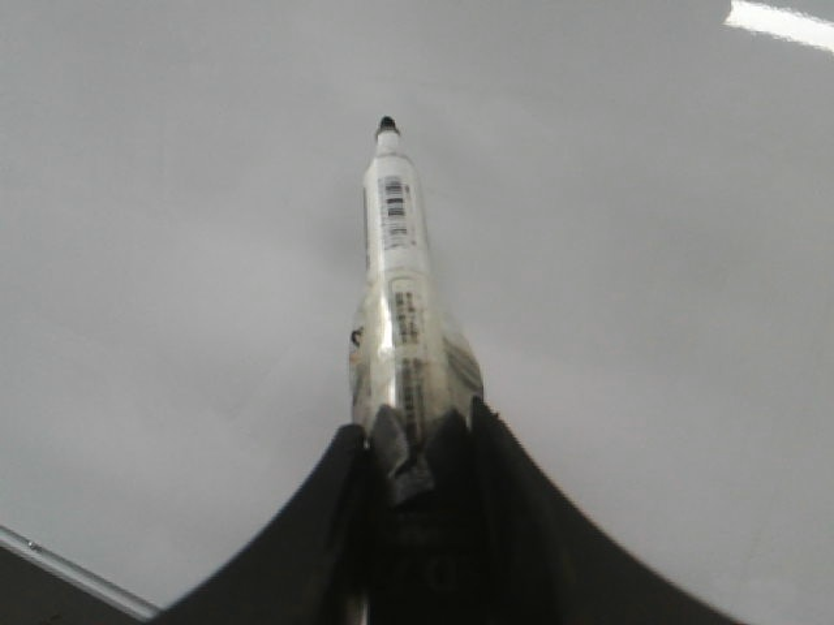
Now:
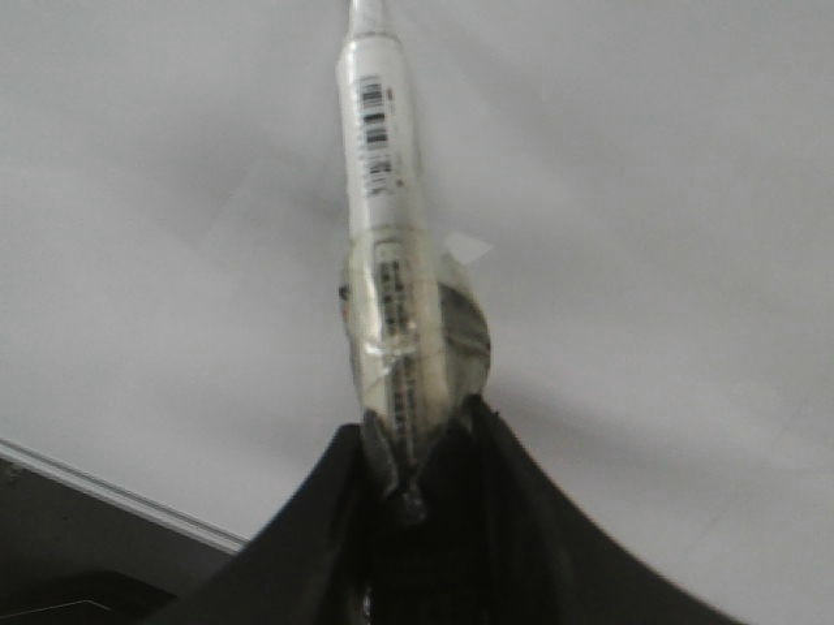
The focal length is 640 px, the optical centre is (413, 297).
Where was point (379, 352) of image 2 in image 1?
moved
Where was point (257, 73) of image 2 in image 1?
hidden
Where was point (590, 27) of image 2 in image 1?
[585, 283]
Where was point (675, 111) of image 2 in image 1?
[638, 331]
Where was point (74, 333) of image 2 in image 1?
[196, 476]
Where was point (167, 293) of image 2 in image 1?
[282, 443]
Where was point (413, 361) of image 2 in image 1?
moved
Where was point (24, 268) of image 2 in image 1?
[172, 422]
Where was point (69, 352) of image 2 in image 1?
[187, 491]
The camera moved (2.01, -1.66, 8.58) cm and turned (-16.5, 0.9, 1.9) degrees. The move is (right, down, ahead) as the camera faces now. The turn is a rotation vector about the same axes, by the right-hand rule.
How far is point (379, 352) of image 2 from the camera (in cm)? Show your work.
In image 1: it moved, so can't triangulate
Depth ≈ 11.3 cm
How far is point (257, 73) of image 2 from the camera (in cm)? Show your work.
In image 1: hidden, so can't triangulate
Depth ≈ 16.1 cm
